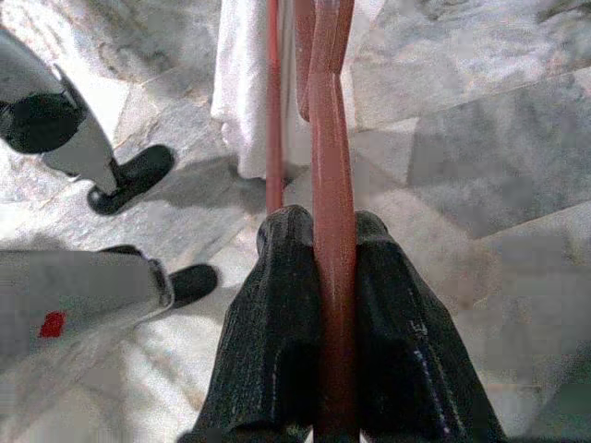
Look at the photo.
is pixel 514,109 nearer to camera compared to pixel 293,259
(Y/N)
N
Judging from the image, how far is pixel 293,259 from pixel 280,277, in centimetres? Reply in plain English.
~0.5 cm
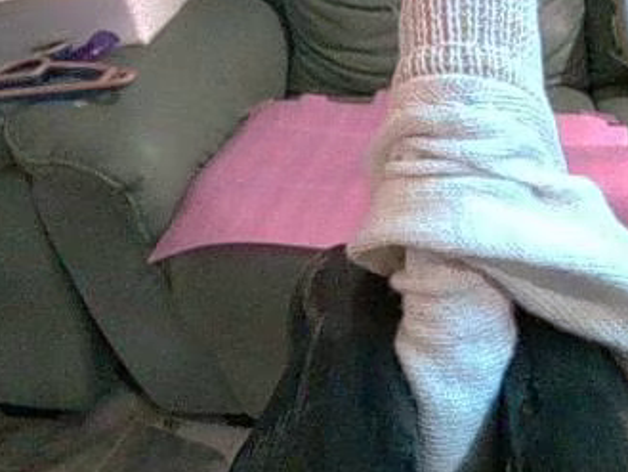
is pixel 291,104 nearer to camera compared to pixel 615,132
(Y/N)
N
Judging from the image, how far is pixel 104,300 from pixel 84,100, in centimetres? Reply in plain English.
~28.4 cm
